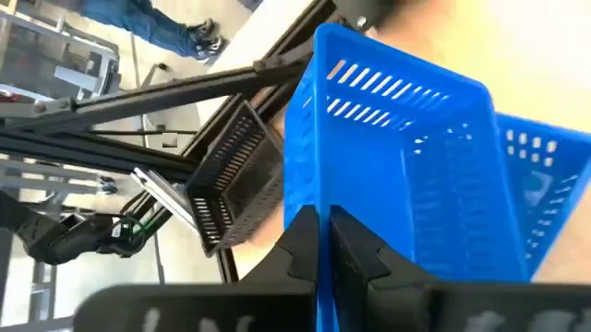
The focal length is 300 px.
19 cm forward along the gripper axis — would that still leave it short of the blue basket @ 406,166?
No.

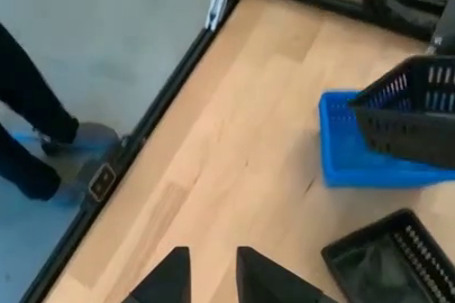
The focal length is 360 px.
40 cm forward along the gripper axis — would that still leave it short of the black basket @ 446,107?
No.

